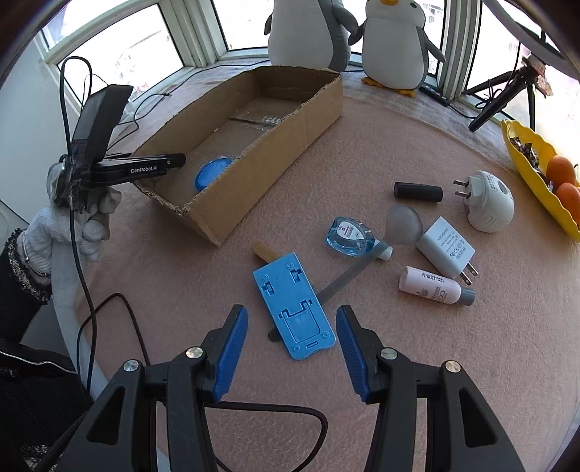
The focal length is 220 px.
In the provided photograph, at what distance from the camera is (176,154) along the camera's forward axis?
245mm

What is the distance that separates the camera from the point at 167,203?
155 millimetres

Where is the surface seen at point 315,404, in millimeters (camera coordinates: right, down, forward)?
(18, 115, 142)

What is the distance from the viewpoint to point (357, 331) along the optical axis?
90mm

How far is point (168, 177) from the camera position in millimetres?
262

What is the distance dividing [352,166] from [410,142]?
0.101 metres

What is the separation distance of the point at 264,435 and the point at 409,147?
0.341m

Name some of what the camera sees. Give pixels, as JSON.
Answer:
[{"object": "black speckled sleeve", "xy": [22, 276]}, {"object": "black cable", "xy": [81, 276]}, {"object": "white knit glove", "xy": [47, 236]}]

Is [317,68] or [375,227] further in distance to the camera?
[317,68]

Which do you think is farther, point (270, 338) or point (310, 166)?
point (310, 166)

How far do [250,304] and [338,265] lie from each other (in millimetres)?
80

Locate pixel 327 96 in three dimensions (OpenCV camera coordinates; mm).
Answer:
(41, -178, 208)

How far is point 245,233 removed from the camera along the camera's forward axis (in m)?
0.211

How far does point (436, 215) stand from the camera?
191 millimetres

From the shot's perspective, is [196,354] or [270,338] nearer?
[196,354]

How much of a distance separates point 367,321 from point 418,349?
5.1 centimetres

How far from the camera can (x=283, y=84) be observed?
28.1 cm

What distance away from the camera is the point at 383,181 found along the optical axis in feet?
0.706
